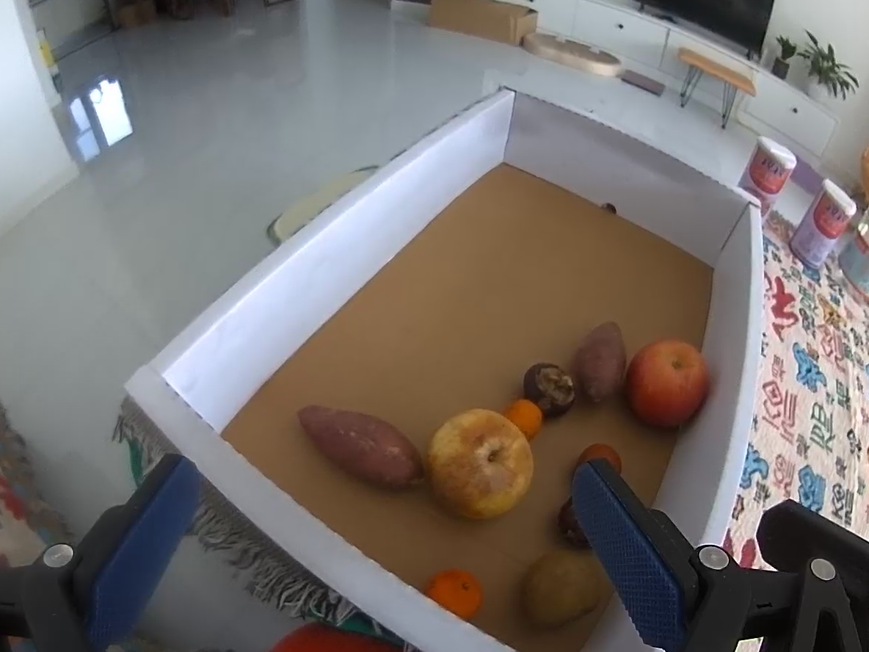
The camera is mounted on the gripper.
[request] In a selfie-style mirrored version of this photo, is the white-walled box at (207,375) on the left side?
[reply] no
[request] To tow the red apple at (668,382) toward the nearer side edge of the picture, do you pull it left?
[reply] no
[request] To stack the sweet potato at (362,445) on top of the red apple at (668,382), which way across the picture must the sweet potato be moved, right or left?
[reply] right
